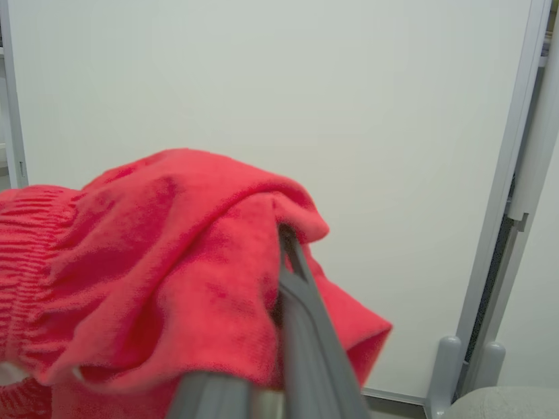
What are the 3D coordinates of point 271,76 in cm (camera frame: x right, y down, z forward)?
(-1.6, -23.7, 58.6)

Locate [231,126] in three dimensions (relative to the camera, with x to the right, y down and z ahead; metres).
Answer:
(-0.092, -0.157, 0.623)

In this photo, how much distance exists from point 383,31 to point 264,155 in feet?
0.94

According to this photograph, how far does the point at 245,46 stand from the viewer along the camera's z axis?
58.1 cm

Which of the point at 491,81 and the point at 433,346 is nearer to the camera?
the point at 491,81

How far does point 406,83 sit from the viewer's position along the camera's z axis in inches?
21.60

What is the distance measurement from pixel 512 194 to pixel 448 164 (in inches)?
4.92

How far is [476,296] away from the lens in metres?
0.62

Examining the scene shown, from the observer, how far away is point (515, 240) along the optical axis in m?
0.58

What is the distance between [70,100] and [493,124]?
0.80 meters

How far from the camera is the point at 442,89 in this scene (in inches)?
21.31

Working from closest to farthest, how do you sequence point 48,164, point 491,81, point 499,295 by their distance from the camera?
point 491,81
point 499,295
point 48,164

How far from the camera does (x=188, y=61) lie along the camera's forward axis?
60.6 centimetres

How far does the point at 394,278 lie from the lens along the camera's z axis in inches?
25.27

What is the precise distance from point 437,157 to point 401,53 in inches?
7.21

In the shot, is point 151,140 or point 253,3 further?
point 151,140

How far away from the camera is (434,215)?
0.60m
